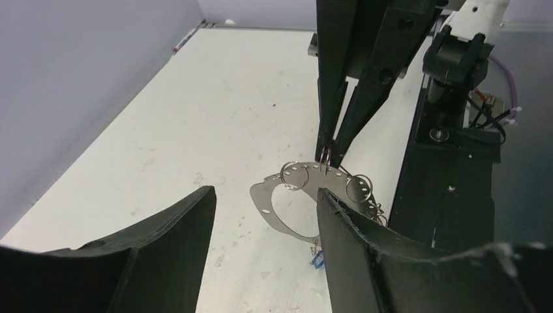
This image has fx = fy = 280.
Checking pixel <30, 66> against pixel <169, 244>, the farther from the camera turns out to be pixel <30, 66>.
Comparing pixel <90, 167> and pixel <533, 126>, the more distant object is pixel <90, 167>.
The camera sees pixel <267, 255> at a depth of 0.438 m.
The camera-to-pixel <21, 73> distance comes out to 0.576 m.
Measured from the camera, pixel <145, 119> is 0.718 m away.
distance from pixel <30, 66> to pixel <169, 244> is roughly 0.729 m
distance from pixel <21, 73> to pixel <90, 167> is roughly 0.230 m
